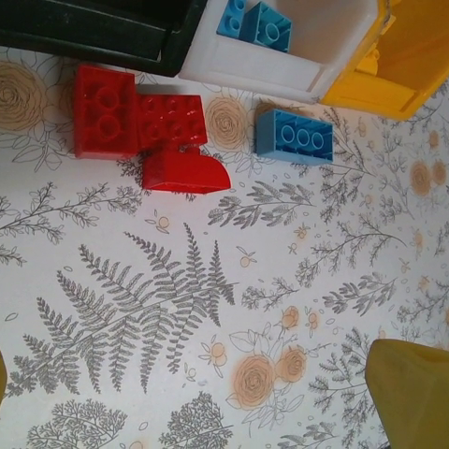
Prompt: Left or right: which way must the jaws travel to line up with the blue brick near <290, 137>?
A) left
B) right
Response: B

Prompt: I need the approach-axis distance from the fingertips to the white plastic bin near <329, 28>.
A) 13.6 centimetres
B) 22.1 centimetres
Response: B

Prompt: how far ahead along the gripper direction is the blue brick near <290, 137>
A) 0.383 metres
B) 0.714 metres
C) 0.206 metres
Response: C

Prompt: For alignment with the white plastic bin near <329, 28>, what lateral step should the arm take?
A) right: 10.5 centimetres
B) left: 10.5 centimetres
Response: A

